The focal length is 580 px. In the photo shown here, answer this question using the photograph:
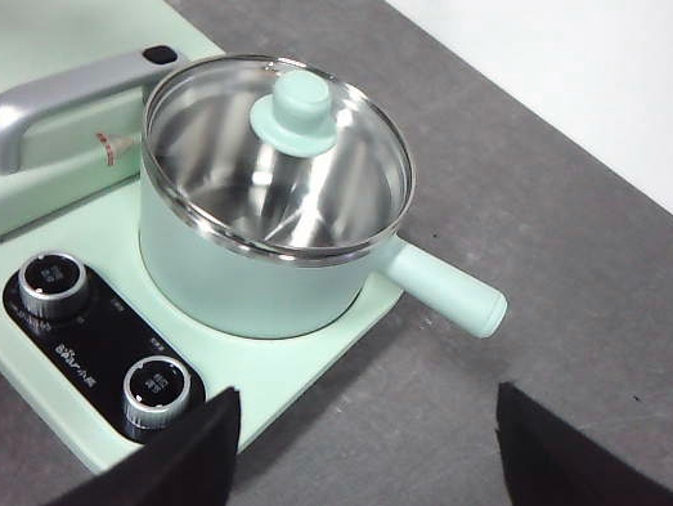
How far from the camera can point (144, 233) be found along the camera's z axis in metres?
0.354

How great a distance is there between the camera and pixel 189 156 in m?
0.361

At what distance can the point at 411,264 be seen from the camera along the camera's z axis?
0.353m

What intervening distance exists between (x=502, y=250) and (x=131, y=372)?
14.75 inches

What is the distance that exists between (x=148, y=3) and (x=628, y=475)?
0.503m

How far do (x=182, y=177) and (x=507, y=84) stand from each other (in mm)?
525

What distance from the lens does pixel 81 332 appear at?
32.9cm

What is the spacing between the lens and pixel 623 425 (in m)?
0.472

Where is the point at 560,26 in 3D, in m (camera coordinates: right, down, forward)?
(0.258, -0.262, 0.666)

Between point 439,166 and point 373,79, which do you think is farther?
point 373,79

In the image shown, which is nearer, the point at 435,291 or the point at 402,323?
the point at 435,291

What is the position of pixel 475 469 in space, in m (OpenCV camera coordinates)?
(0.100, 0.155, 0.409)

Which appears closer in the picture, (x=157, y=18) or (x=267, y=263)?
(x=267, y=263)

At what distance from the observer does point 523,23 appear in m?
0.691

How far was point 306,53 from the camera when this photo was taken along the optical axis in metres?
0.663

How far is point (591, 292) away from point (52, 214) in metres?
0.471

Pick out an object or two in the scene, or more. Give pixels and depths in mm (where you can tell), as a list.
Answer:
- black dial panel (86, 344): 326 mm
- tabletop (614, 295): 568 mm
- steamer (268, 237)

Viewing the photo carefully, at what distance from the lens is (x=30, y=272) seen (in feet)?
1.060
